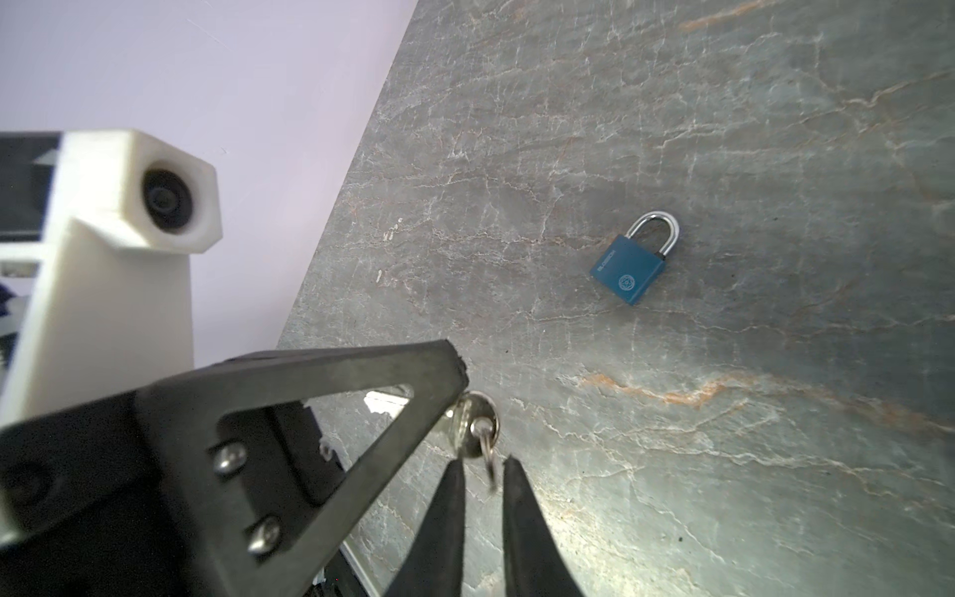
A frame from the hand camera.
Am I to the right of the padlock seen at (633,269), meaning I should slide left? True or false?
false
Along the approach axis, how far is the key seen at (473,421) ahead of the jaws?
12 millimetres
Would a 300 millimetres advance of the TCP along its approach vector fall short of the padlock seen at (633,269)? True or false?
false
